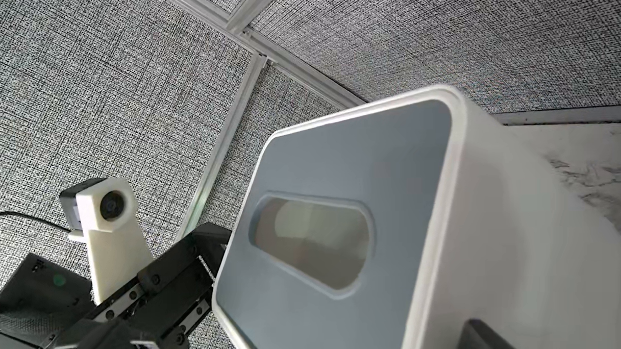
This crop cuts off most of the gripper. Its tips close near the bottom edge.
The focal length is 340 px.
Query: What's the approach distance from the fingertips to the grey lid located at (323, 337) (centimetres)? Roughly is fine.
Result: 2
